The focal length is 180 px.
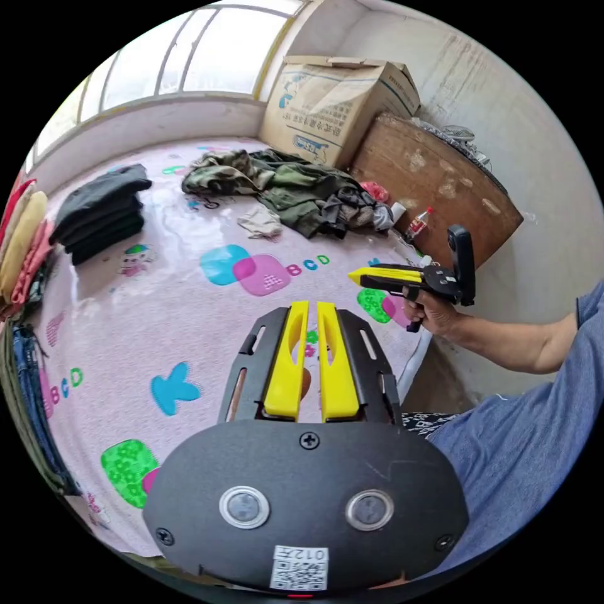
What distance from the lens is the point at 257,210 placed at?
0.568 meters

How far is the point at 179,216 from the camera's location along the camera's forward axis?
1.482ft

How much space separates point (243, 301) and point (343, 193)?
0.597 metres

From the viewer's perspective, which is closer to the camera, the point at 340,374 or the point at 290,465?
the point at 290,465

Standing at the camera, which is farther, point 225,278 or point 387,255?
point 387,255

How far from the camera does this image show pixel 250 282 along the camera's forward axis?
0.415 meters

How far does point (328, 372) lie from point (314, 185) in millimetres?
729

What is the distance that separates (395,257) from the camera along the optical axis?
0.751 m

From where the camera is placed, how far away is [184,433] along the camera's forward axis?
209 millimetres

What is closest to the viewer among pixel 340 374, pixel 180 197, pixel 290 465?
pixel 290 465

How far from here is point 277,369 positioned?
0.078 meters

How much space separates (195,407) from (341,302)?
414 mm

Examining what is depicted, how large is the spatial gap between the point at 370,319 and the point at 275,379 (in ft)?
1.492

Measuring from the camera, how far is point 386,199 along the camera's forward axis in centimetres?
90.5

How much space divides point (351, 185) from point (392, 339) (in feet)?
2.230

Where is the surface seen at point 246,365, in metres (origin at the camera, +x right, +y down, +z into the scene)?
(-0.026, 0.027, 0.079)

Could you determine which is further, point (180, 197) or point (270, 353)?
point (180, 197)

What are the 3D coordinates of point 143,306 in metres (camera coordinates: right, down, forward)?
(-0.342, -0.001, 0.288)

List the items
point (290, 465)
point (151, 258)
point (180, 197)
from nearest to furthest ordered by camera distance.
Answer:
point (290, 465)
point (151, 258)
point (180, 197)

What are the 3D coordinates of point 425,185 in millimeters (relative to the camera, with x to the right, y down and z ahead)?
(694, -686, 715)

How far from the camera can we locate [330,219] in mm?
588

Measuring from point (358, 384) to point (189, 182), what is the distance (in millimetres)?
788

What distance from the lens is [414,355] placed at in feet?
1.509
